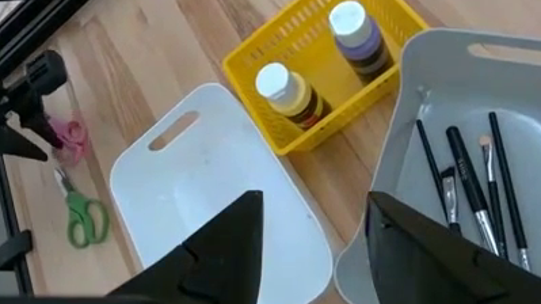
distance camera the yellow bottle at x=284, y=88
[A] 10.0 cm
[B] 57.7 cm
[C] 17.9 cm
[D] 32.1 cm
[D] 32.1 cm
Find the distance between the yellow basket at x=293, y=41 and the camera.
[A] 62.5 cm
[B] 41.9 cm
[B] 41.9 cm
What's the grasp width for the yellow bottle at x=284, y=88?
[A] 3.2 cm
[B] 1.5 cm
[C] 6.7 cm
[A] 3.2 cm
